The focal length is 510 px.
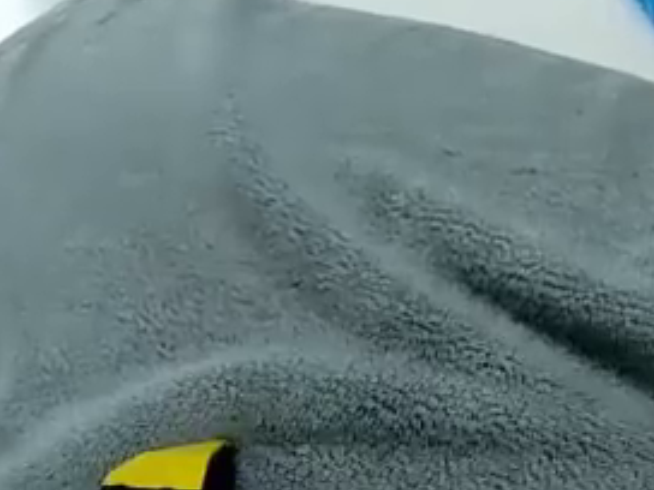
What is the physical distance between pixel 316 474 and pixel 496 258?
7.0 cm

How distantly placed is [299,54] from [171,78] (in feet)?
0.22

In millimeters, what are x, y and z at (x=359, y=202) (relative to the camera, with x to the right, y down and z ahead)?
(10, -12, 151)

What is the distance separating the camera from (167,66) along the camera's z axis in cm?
24.8

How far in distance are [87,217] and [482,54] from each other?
17.6 cm

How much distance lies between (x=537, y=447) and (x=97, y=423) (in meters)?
0.11

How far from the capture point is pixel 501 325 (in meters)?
0.12

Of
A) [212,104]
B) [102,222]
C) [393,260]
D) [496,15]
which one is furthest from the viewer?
[496,15]

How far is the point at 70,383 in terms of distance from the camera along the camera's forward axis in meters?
0.13

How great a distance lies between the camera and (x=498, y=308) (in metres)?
0.12

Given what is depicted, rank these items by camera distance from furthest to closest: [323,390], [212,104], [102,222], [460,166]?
1. [212,104]
2. [102,222]
3. [460,166]
4. [323,390]

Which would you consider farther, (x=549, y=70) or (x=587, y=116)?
(x=549, y=70)

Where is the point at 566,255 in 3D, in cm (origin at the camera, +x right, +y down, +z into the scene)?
(6.2, 0.3, 12.1)

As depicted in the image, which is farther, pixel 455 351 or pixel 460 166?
pixel 460 166

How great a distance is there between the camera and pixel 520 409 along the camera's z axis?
0.334 feet

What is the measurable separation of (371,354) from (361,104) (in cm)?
10.8

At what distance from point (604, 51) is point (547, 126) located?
0.11 m

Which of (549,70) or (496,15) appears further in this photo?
(496,15)

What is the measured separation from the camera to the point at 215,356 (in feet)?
0.41

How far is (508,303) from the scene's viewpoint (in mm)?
120

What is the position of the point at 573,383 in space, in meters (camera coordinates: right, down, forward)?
(0.055, 0.033, 0.103)

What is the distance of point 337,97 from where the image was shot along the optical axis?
197 mm

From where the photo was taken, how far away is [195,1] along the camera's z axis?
0.32 m
